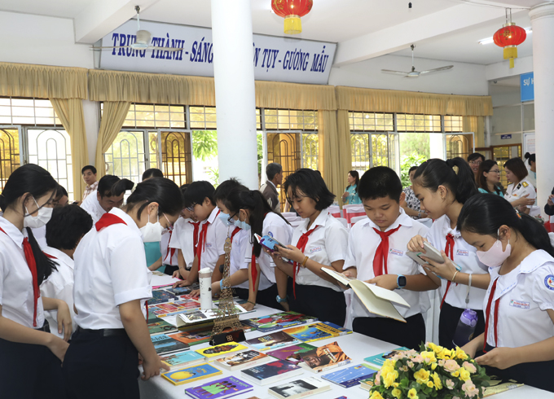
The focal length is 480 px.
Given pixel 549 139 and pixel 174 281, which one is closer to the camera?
pixel 174 281

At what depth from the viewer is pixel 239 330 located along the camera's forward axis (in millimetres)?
2219

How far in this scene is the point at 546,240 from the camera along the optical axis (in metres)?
1.76

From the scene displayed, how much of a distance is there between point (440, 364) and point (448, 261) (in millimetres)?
729

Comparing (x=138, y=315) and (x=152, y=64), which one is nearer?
(x=138, y=315)

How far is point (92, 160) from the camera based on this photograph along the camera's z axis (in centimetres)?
832

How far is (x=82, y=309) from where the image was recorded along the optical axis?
1.76m

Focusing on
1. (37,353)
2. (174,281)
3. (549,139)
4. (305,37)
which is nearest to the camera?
(37,353)

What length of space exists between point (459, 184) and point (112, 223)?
152 centimetres

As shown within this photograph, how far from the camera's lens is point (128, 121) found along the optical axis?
874 centimetres

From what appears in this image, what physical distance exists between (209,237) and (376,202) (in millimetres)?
1474

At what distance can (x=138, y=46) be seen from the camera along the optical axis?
22.1 ft

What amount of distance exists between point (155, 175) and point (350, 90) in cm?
710

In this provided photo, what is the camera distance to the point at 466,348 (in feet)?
5.93

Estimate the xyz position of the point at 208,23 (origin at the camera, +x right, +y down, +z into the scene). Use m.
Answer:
(-1.26, -3.22, 8.84)

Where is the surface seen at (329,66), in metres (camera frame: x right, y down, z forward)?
(1.17, -2.96, 10.74)

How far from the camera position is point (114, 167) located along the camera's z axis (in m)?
8.64

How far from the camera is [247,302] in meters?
2.87

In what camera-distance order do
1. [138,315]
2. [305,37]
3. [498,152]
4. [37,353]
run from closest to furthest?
[138,315], [37,353], [305,37], [498,152]

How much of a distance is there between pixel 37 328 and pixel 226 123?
2598mm

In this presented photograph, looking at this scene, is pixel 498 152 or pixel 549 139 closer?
pixel 549 139

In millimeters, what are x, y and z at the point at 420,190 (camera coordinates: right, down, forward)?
(670, -40, 2256)

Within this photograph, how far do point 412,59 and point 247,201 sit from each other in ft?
32.4
